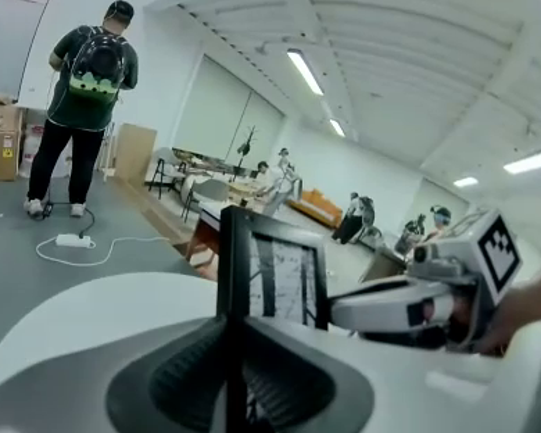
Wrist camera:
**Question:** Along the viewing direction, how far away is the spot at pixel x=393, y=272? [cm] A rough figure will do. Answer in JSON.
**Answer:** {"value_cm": 279}

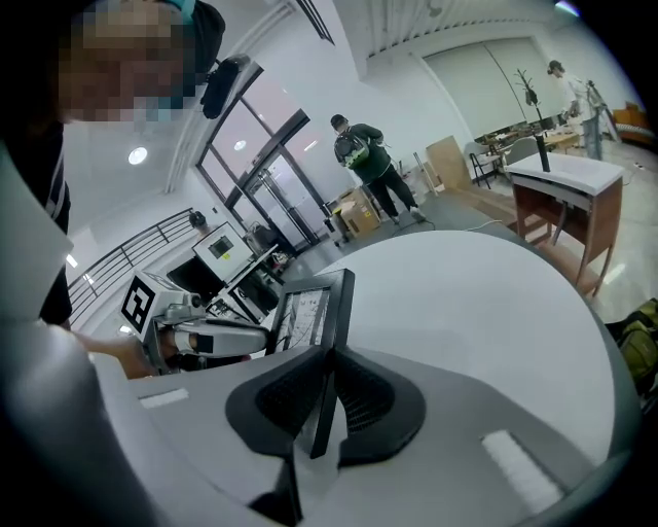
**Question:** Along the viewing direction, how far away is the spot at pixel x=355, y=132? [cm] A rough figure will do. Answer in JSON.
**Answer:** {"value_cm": 146}

